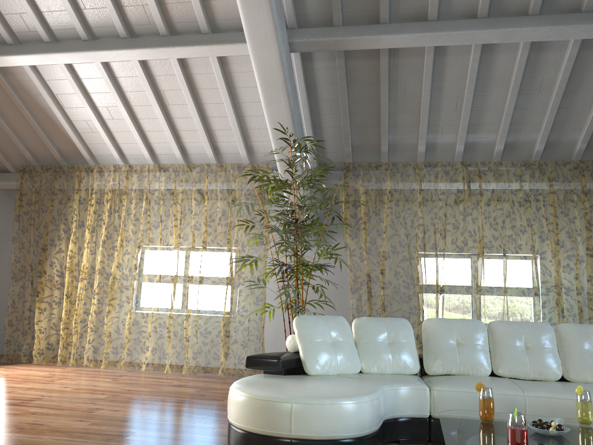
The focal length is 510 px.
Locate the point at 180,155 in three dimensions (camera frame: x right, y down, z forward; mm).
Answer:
(-1468, -846, 6494)

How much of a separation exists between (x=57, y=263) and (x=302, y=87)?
13.0 meters

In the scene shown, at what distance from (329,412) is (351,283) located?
9012mm

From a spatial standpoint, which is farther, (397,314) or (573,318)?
(397,314)

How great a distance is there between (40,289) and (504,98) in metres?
23.4

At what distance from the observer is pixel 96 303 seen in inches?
588

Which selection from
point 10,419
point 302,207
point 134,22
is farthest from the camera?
point 134,22

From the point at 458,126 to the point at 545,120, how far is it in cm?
87

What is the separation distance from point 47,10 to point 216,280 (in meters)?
9.70

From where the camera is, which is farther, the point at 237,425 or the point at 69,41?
the point at 69,41

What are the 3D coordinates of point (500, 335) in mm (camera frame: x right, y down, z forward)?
(1502, 835, 3789)

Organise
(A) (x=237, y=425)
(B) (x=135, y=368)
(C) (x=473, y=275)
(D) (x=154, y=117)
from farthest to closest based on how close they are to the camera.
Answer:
(B) (x=135, y=368)
(C) (x=473, y=275)
(D) (x=154, y=117)
(A) (x=237, y=425)

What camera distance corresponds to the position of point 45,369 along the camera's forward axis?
6006 millimetres

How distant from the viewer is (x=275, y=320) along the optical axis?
22.5ft

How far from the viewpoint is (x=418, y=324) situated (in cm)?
1548

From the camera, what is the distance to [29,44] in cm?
530

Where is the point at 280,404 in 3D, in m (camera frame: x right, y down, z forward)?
(-0.08, 0.95, 2.68)

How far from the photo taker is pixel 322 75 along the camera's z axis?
209 inches

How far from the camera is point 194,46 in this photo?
193 inches

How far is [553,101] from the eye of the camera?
518 centimetres

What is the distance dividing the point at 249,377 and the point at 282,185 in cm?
216

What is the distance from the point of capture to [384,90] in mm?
5302

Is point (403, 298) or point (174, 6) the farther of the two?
point (403, 298)
